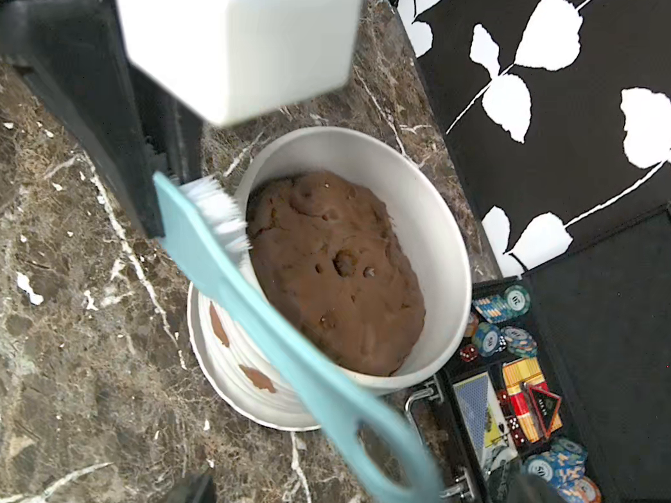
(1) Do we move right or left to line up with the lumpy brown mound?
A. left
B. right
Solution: A
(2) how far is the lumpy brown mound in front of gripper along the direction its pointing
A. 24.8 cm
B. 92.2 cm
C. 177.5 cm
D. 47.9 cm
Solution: A
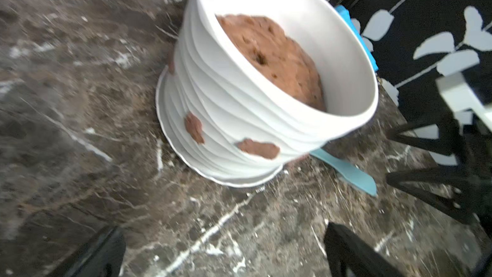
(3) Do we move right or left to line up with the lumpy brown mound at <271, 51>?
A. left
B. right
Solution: B
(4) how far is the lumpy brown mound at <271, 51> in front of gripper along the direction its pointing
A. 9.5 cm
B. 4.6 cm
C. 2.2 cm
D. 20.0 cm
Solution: D
